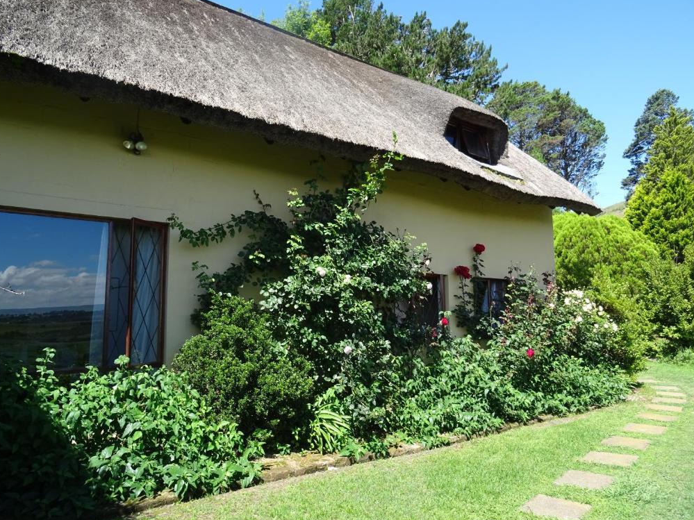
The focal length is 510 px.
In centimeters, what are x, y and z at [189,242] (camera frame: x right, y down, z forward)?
(-158, -18, 516)

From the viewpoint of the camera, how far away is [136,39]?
16.0ft

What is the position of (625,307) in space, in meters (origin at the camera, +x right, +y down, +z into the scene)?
(4.96, 0.84, 9.15)

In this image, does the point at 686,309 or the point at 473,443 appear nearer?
the point at 473,443

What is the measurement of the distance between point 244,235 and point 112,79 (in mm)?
2042

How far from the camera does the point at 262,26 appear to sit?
8040mm

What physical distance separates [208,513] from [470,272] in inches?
242

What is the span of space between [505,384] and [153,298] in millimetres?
4186

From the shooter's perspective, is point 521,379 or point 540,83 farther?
point 540,83

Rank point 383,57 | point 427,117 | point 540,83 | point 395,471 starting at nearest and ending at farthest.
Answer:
point 395,471, point 427,117, point 383,57, point 540,83

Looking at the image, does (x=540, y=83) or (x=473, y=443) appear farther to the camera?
(x=540, y=83)

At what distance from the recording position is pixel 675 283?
12402 millimetres

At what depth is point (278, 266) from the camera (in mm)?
5572

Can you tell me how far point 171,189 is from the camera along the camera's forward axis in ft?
16.9

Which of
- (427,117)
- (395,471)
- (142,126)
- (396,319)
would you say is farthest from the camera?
(427,117)

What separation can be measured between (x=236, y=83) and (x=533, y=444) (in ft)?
15.5

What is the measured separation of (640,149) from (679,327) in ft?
107

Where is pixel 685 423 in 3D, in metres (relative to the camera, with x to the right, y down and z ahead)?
(4.00, 1.93, 6.07)

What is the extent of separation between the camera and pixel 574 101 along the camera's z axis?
36.4 meters

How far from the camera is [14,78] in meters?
3.95

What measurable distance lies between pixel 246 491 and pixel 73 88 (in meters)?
3.43

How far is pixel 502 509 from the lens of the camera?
341 cm

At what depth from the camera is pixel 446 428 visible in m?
5.48
